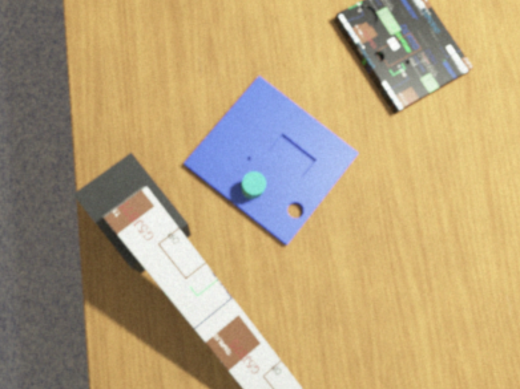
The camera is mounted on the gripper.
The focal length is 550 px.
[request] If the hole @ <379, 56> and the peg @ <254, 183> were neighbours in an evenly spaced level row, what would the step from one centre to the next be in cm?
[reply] 20.3cm
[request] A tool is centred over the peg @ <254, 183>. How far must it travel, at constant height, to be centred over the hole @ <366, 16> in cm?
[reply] 23.3cm
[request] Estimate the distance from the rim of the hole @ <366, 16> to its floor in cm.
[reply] 0.5cm
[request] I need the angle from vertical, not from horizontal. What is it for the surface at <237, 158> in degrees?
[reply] 90 deg
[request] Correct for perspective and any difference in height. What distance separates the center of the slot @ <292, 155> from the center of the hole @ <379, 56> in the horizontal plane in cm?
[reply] 14.8cm
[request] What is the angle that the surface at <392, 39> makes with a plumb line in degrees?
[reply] 90 deg
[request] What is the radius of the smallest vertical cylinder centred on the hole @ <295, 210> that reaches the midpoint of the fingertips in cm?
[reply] 13.9cm
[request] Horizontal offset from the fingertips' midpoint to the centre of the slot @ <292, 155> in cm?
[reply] 19.2cm
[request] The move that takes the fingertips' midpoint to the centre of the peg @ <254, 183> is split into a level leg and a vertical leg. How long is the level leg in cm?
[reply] 14.5cm
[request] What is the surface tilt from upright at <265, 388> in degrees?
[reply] 68 deg
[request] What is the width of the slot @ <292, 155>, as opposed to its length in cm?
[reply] 2.5cm
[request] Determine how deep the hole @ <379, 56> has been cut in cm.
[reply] 0.8cm
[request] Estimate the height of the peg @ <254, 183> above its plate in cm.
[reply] 2.4cm
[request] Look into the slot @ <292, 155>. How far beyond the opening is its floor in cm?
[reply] 0.5cm
